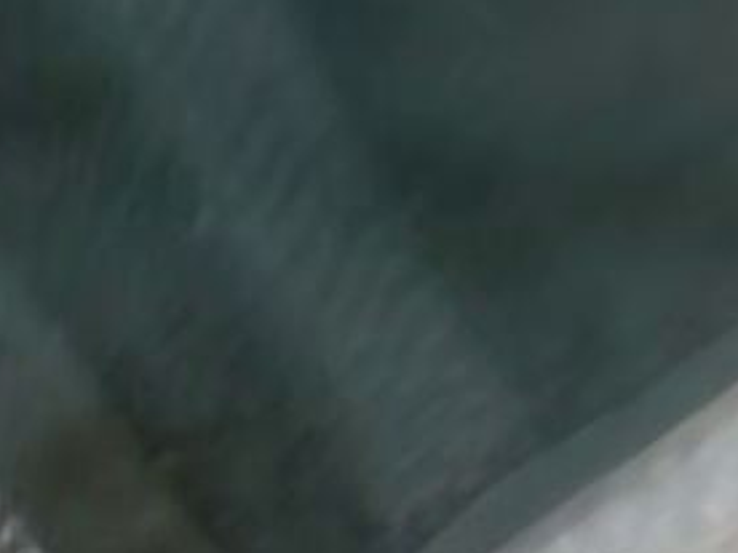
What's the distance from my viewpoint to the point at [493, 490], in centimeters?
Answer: 19.6 cm
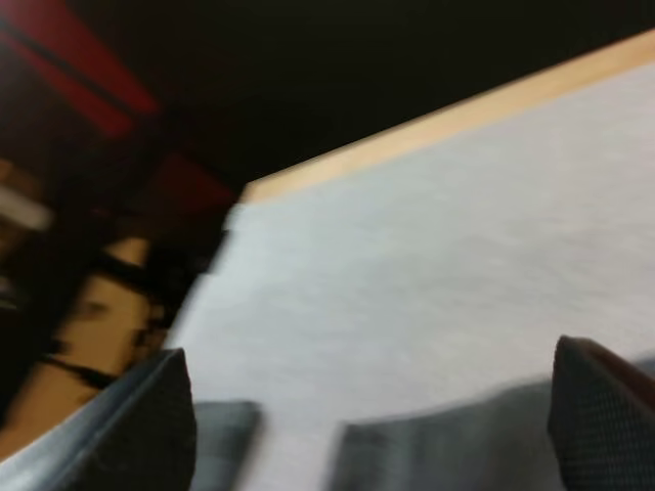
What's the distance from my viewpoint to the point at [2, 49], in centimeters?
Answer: 157.9 cm
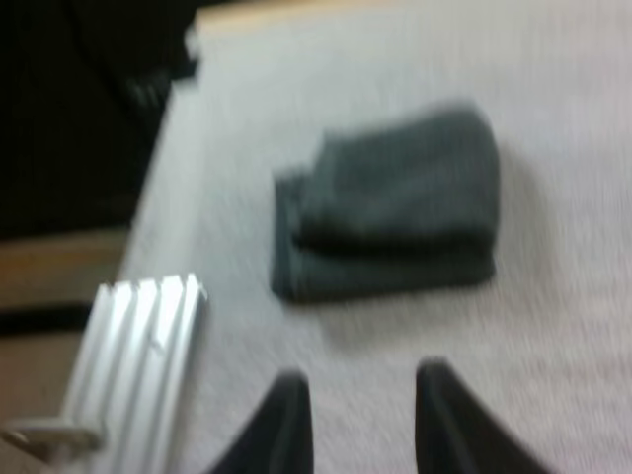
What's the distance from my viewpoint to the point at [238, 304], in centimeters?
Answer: 42.7 cm
